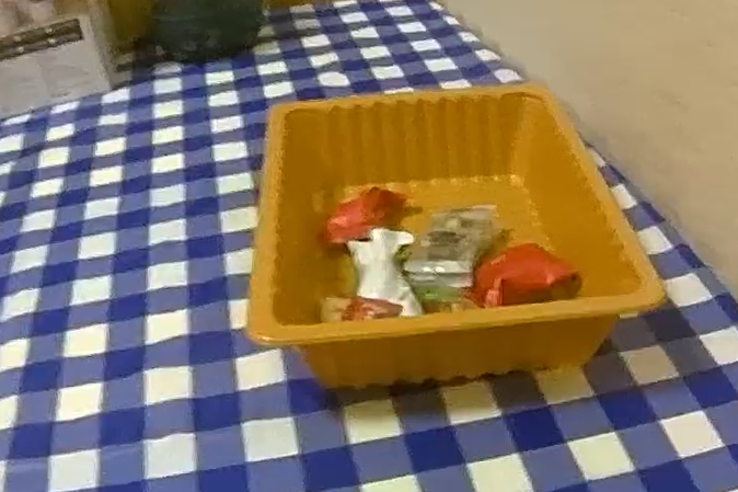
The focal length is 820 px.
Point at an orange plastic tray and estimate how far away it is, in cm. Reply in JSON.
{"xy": [503, 148], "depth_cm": 59.9}
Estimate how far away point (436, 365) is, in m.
0.436
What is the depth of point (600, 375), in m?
0.438
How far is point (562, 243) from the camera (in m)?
0.512
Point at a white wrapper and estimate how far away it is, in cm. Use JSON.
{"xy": [375, 256], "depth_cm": 50.5}
